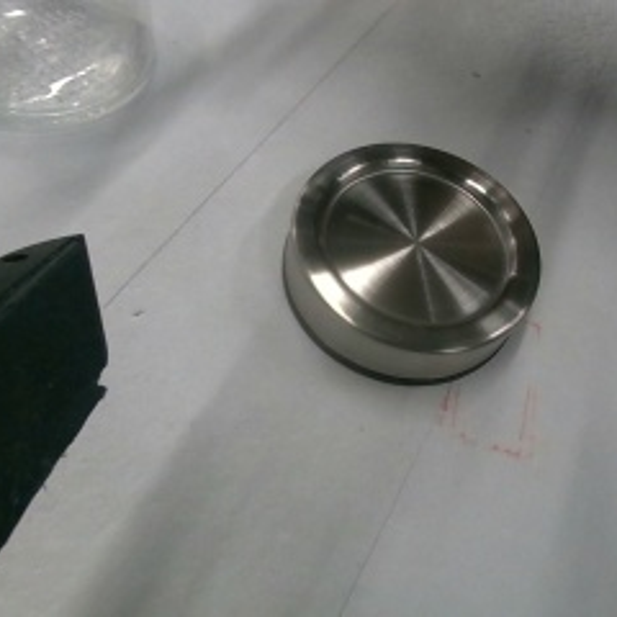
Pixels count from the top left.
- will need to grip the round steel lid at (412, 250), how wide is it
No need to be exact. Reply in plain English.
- The round steel lid at (412, 250) is roughly 7cm across.
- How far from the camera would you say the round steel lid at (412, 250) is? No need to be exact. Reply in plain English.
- Relative to the camera, the round steel lid at (412, 250) sits at a depth of 16cm.
